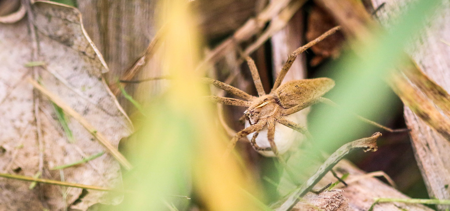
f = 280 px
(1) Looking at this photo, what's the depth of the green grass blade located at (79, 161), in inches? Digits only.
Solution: 1.5
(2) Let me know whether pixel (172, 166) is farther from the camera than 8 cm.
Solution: no
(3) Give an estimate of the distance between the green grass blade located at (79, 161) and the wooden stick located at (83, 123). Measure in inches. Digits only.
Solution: 0.2
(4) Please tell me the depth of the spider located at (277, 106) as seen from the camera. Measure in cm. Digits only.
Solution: 4.4
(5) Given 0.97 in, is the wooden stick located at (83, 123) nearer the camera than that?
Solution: no
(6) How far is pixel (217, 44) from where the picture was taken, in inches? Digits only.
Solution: 1.9
